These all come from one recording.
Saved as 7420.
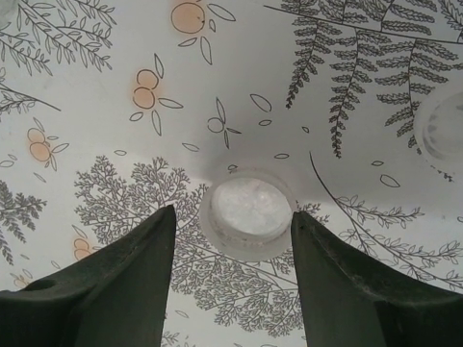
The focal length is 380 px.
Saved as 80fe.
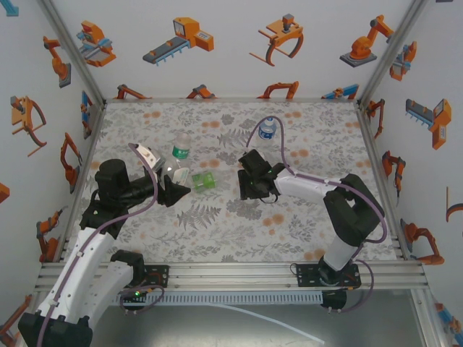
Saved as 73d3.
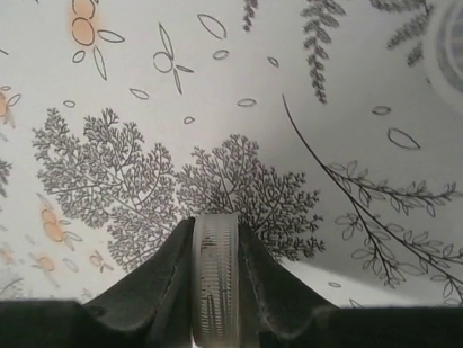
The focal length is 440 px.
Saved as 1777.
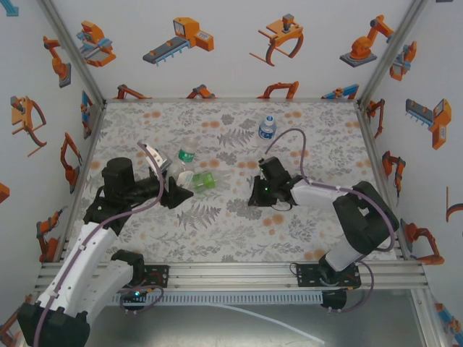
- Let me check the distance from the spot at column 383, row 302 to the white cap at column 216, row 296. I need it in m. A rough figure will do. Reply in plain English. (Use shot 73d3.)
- I'd say 0.05 meters.
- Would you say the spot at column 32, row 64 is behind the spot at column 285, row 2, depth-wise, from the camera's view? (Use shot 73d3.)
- Yes.
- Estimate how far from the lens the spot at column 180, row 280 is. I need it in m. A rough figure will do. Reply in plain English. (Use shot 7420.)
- Close to 0.19 meters.
